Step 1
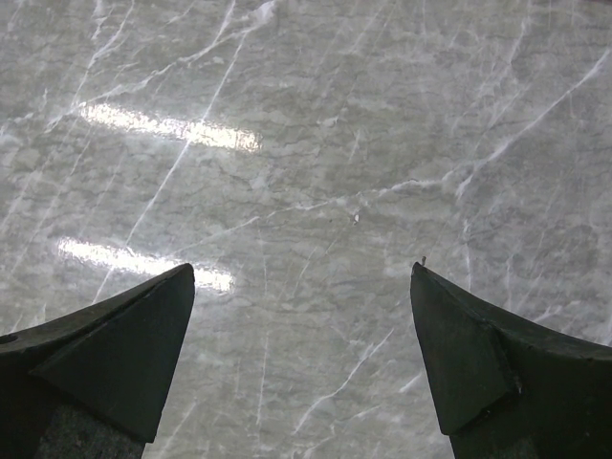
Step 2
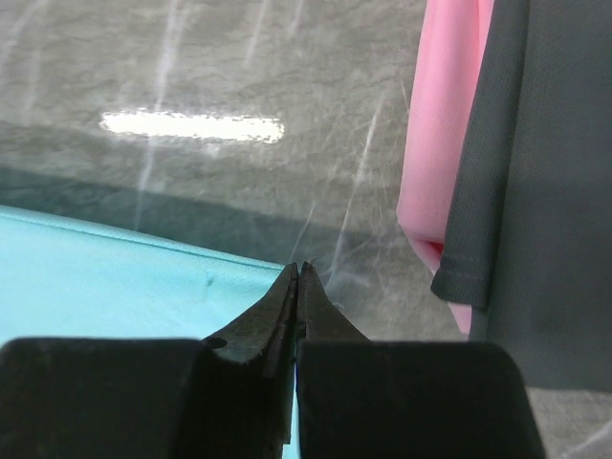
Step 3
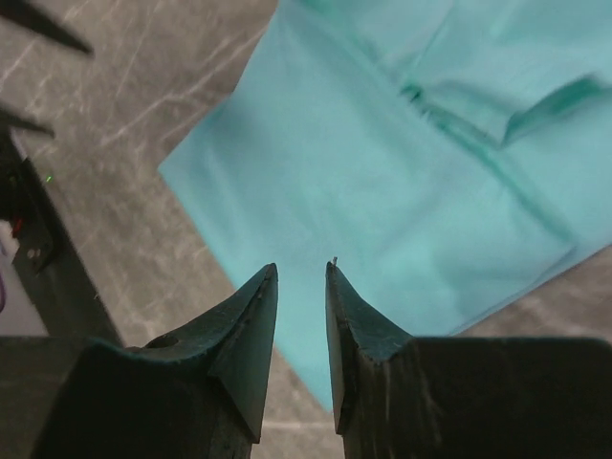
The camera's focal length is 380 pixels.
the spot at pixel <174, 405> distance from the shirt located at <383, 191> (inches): 7.8
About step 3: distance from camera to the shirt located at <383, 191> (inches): 9.3
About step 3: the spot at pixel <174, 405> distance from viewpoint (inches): 2.1
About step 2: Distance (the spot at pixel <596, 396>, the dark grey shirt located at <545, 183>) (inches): 5.8
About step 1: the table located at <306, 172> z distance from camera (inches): 12.4
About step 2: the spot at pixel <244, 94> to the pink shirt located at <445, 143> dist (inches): 4.0
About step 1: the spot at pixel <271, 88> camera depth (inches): 12.3
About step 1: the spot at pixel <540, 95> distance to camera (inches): 11.8
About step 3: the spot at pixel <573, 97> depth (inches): 7.1
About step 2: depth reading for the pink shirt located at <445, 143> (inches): 6.3
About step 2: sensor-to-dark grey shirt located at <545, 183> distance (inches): 5.1
